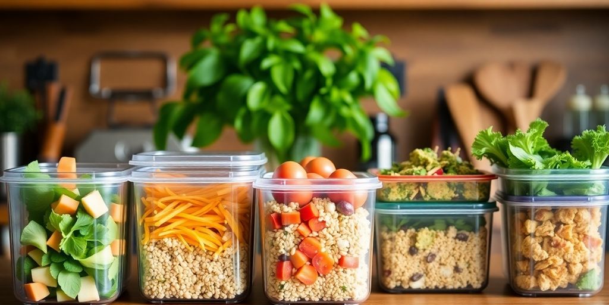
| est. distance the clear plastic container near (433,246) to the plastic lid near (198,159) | 25.1 cm |
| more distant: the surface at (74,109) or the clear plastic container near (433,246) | the surface at (74,109) |
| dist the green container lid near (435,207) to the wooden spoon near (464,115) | 79.5 cm |
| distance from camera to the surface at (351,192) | 92.5 cm |
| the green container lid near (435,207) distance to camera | 97.6 cm |
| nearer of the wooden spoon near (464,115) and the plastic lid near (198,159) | the plastic lid |
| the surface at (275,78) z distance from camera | 122.2 cm |
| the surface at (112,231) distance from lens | 93.4 cm |
